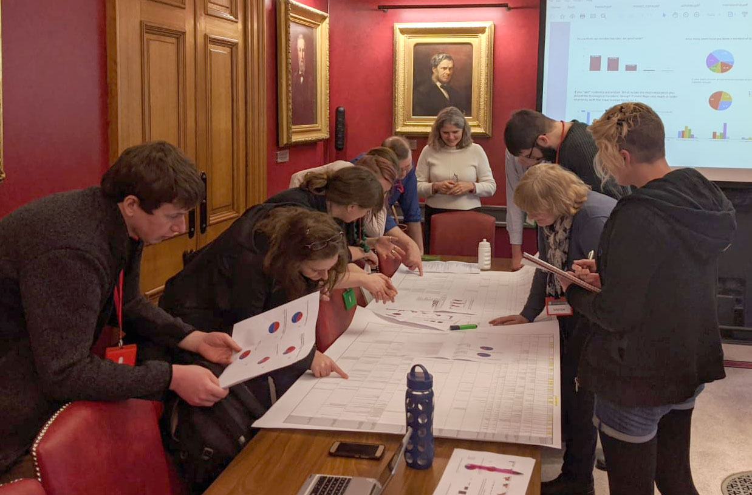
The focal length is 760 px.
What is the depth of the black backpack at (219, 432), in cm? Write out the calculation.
Edge pixels: (245, 383), (188, 494)
Real size across the view: about 27.7 cm
Apparent size = sqrt((245 - 188)^2 + (494 - 383)^2) = 125 px
Distance = focal length * real size / apparent size = 760 * 27.7 / 125 = 168.4 cm
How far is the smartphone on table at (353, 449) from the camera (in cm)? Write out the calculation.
Edge pixels: (329, 448), (384, 452)
Real size across the view: about 11.4 cm
Apparent size = sqrt((384 - 329)^2 + (452 - 448)^2) = 55 px
Distance = focal length * real size / apparent size = 760 * 11.4 / 55 = 157.5 cm
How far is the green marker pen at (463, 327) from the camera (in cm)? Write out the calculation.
Edge pixels: (449, 328), (477, 326)
Real size across the view: about 9.8 cm
Apparent size = sqrt((477 - 449)^2 + (328 - 326)^2) = 28 px
Distance = focal length * real size / apparent size = 760 * 9.8 / 28 = 266.0 cm
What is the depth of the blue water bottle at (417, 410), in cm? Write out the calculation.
Edge pixels: (420, 364), (419, 470)
Real size across the view: about 21.2 cm
Apparent size = sqrt((420 - 419)^2 + (470 - 364)^2) = 106 px
Distance = focal length * real size / apparent size = 760 * 21.2 / 106 = 152.0 cm
